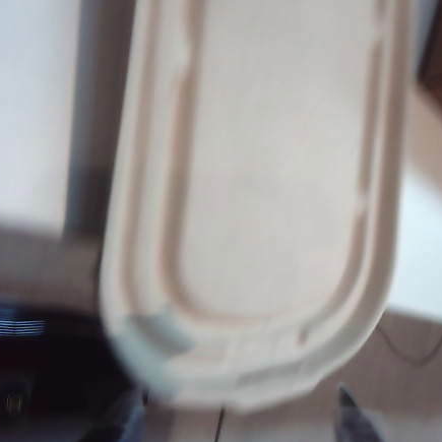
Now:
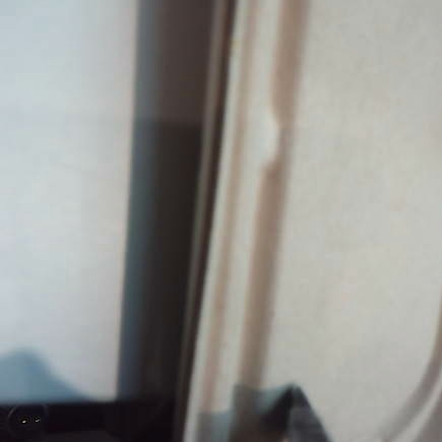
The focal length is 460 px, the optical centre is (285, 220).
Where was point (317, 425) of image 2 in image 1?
on the gripper
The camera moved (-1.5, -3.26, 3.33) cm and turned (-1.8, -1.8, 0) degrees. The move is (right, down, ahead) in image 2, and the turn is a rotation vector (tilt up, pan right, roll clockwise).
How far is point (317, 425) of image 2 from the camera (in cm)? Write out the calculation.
Same point in image 1: it moves with the camera, so can't triangulate
Estimated depth ≈ 8.4 cm
